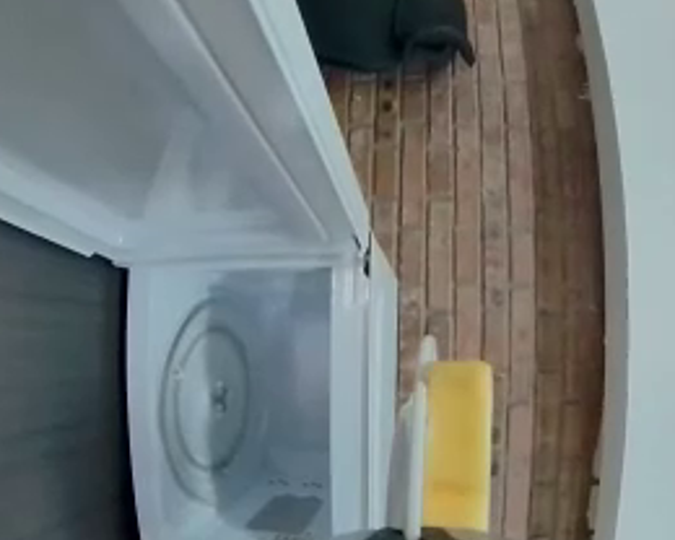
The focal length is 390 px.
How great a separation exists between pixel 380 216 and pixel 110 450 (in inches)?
25.55

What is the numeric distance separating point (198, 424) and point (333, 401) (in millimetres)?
204

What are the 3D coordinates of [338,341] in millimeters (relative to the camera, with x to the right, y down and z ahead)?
(0, 57, 314)

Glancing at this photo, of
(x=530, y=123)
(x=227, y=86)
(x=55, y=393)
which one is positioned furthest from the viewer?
(x=530, y=123)

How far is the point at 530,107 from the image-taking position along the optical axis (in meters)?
0.81

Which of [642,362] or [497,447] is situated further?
[497,447]

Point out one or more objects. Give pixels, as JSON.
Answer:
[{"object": "plate", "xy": [408, 468]}, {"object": "bread", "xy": [458, 440]}]

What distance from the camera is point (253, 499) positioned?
0.46 meters

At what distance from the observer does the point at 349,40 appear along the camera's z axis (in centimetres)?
72.5

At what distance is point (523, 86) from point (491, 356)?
629 millimetres

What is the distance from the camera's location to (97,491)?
0.31 m

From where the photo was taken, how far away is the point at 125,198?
26.2 centimetres

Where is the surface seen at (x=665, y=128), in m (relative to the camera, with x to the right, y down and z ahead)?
(0.631, -0.316, 0.612)

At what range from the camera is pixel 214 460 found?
1.437ft

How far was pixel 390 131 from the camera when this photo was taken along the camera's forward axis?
2.845ft

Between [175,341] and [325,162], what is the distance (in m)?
0.29

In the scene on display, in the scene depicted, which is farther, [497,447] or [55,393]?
[497,447]

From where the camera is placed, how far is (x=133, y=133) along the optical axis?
0.604ft
